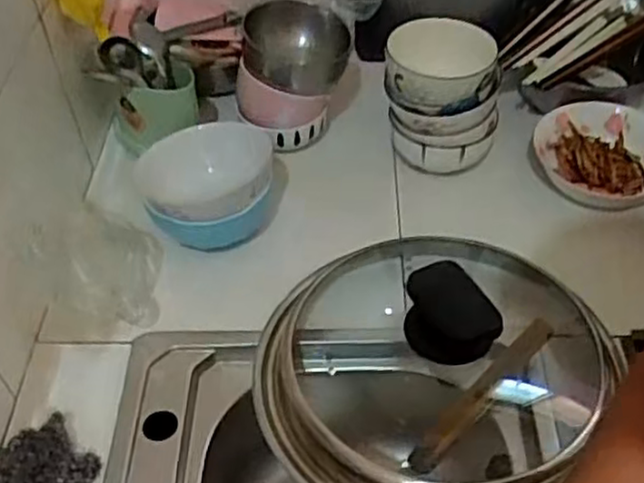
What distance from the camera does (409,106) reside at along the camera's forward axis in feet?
2.627

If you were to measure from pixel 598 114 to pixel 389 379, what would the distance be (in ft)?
1.401

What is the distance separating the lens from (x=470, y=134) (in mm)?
817

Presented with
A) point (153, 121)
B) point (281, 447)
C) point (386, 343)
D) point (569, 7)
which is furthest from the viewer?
point (569, 7)

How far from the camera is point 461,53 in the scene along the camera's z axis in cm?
81.8

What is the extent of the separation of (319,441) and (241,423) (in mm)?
119

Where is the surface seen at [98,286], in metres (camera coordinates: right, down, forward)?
(-0.215, 0.044, 0.715)

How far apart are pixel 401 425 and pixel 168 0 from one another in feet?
2.097

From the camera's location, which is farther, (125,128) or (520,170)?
(520,170)

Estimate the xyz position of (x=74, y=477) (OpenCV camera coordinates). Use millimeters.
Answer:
(-207, 199, 611)

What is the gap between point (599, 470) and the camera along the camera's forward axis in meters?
0.388

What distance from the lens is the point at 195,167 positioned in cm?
81.5

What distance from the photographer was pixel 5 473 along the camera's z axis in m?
0.602

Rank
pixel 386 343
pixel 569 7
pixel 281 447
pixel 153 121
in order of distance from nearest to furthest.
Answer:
pixel 281 447 < pixel 386 343 < pixel 153 121 < pixel 569 7

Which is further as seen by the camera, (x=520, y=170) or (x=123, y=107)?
(x=520, y=170)

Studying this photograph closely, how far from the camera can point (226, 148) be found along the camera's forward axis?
817 millimetres

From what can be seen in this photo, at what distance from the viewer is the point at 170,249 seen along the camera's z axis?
805 millimetres

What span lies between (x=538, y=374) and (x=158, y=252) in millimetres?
436

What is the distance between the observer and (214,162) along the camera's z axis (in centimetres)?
82.0

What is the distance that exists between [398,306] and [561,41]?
1.390 feet

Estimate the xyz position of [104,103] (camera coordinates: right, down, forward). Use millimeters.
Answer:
(-244, -154, 845)

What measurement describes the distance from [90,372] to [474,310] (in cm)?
37.3

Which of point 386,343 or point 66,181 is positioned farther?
point 66,181
